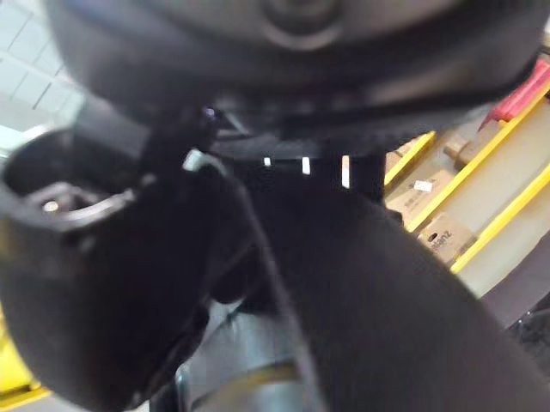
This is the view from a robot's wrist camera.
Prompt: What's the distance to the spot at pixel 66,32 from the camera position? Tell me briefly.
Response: In camera coordinates, the spot at pixel 66,32 has a depth of 4.3cm.

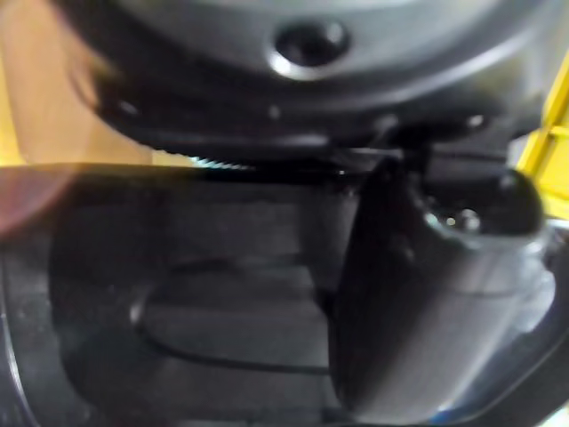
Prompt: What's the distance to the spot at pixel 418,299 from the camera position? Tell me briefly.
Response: In camera coordinates, the spot at pixel 418,299 has a depth of 4.6cm.

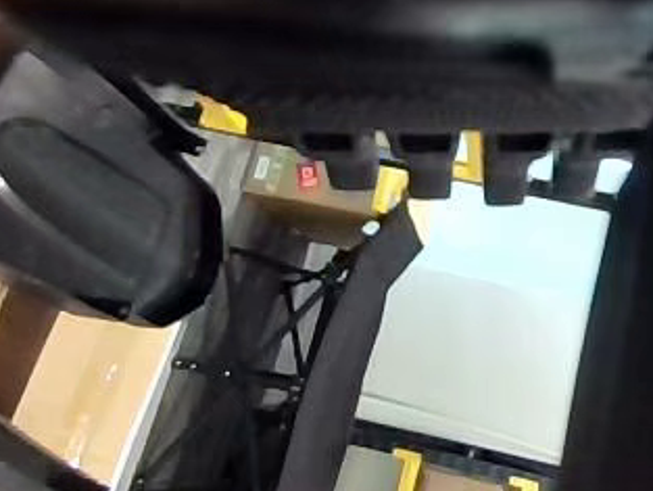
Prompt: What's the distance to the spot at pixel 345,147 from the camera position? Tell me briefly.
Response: In camera coordinates, the spot at pixel 345,147 has a depth of 10.2cm.

